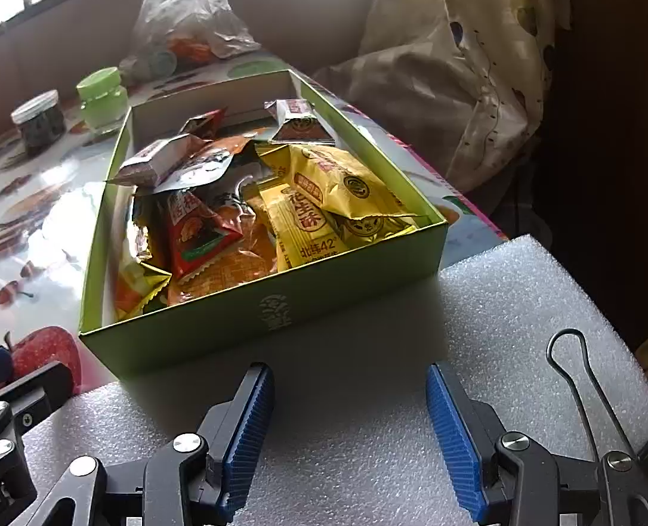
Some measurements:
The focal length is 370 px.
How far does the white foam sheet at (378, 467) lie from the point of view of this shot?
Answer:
Roughly 10.2 cm.
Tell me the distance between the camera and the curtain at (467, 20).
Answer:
The depth is 45.8 cm.
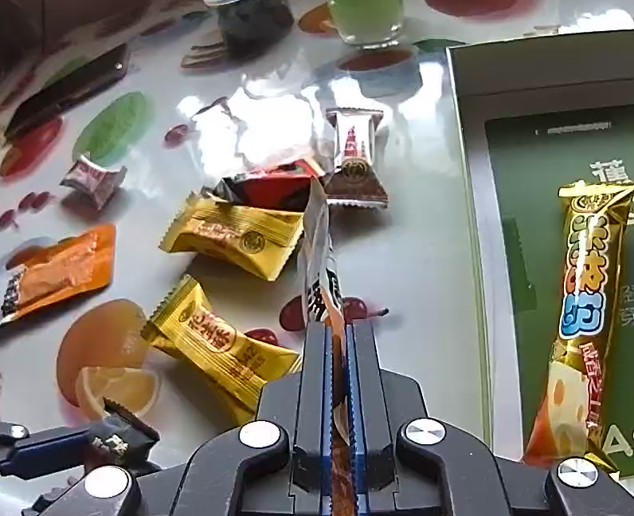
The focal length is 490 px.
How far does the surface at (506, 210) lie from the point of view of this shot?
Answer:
Roughly 21.3 cm.
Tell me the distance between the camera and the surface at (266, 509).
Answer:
The depth is 7.1 cm.
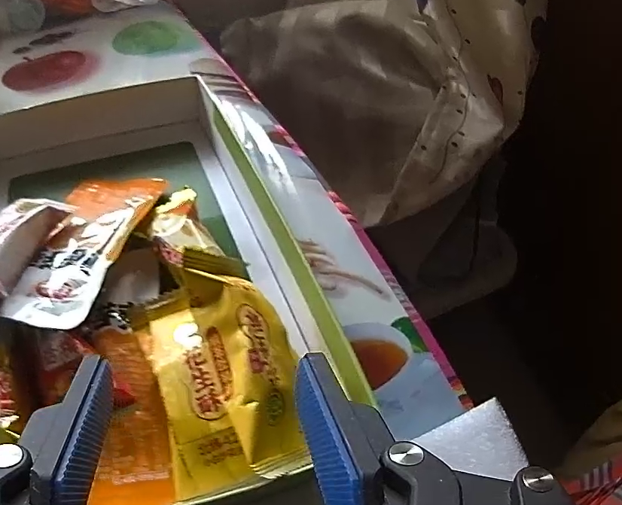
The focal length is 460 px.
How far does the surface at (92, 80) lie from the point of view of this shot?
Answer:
Roughly 33.6 cm.
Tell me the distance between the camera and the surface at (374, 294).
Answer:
The depth is 22.4 cm.
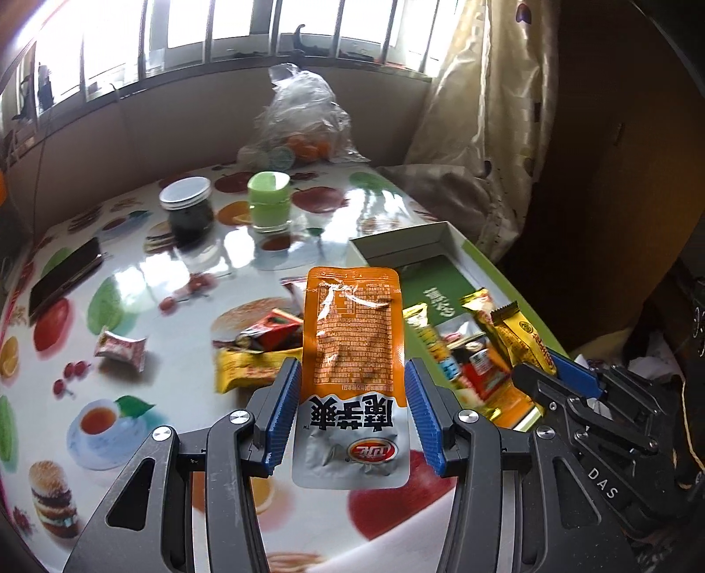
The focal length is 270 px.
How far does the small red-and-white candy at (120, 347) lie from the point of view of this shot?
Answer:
Roughly 17.6 cm.
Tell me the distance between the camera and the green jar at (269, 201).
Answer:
The depth is 29.3 cm.
